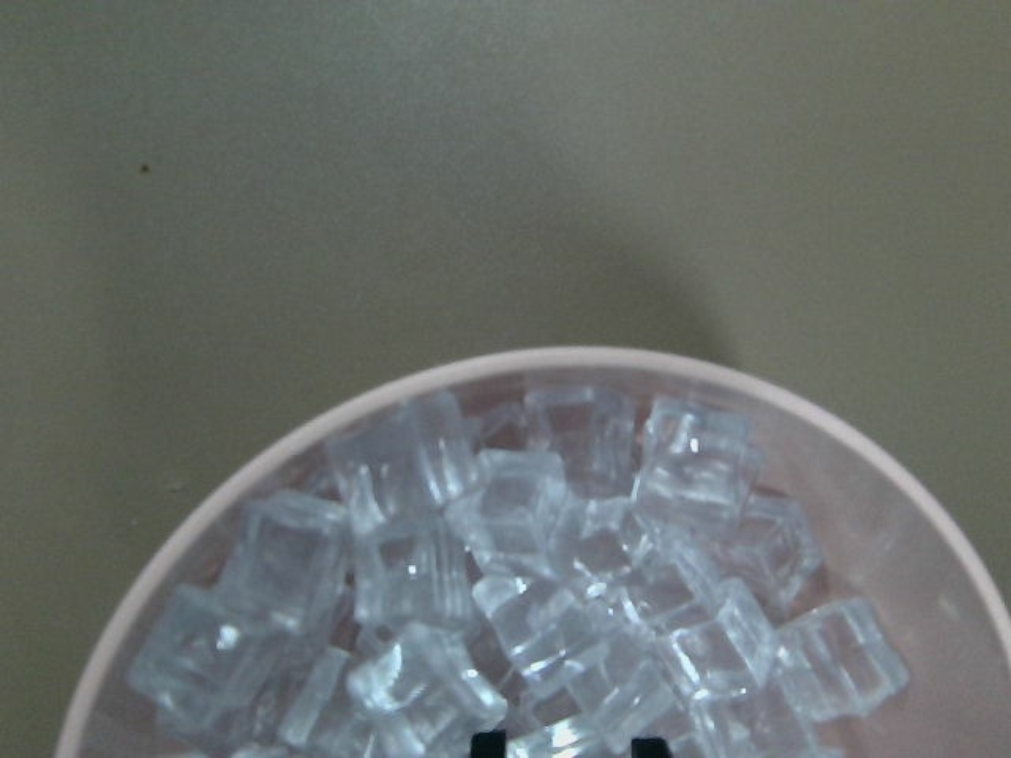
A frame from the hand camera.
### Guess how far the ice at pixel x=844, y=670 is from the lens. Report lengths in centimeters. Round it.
19 cm.

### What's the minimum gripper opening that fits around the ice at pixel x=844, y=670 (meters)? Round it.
0.03 m.

